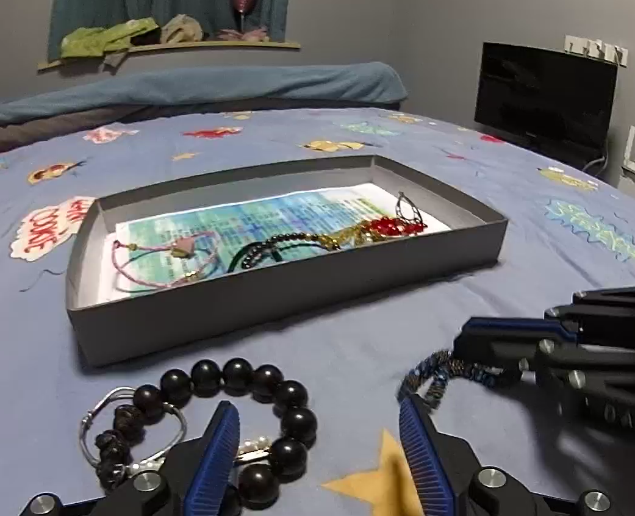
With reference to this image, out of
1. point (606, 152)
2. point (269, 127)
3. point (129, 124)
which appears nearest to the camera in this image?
point (269, 127)

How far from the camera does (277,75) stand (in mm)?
1169

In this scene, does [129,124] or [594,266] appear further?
[129,124]

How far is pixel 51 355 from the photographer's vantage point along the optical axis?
165 mm

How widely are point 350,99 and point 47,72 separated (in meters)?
1.759

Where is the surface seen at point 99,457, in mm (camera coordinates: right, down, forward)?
(-89, 76, 116)

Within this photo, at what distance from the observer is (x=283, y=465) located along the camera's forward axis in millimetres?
114

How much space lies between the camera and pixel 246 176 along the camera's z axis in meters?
0.353

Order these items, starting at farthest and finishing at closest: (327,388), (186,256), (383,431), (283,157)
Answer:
(283,157) → (186,256) → (327,388) → (383,431)

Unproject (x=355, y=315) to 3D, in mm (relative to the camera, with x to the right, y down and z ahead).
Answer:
(21, 32, 206)

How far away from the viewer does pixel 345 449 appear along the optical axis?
0.420ft

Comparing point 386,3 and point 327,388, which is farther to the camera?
point 386,3

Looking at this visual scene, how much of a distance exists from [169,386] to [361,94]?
1300 millimetres

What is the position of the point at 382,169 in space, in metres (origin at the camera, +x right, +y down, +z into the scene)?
(0.070, -0.097, 0.398)

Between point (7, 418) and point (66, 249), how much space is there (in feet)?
0.577

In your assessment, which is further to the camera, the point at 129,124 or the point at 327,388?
the point at 129,124

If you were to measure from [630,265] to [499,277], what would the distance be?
0.683ft

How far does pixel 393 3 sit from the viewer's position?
2.252m

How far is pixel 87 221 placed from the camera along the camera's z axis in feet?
0.849

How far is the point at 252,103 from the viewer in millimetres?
1131

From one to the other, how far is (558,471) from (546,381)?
0.133 ft

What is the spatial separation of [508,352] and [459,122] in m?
2.153

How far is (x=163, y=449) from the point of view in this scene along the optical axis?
0.124m
